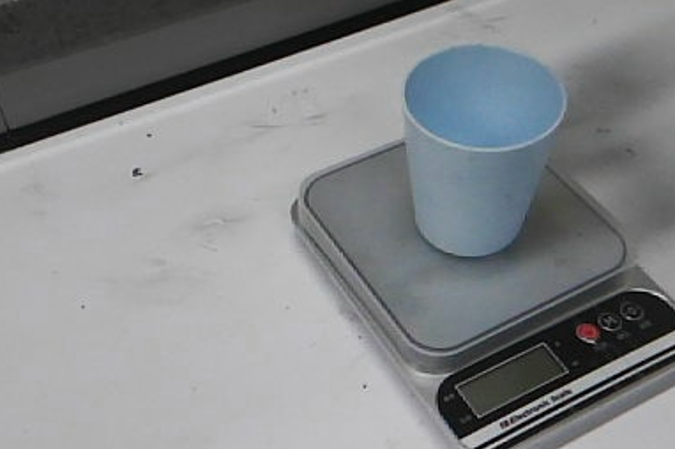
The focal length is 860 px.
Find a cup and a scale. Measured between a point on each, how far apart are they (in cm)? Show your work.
Cup: at (483, 106), depth ≈ 43.7 cm
Scale: at (530, 343), depth ≈ 43.5 cm
Offset across the image ≈ 12.1 cm
Depth offset = 43.7 - 43.5 = 0.2 cm
Distance = sqrt(offset across the image^2 + depth offset^2) = sqrt(12.1^2 + 0.2^2) = 12.1 cm
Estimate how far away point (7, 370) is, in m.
0.451
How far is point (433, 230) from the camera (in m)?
0.442
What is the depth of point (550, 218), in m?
0.469
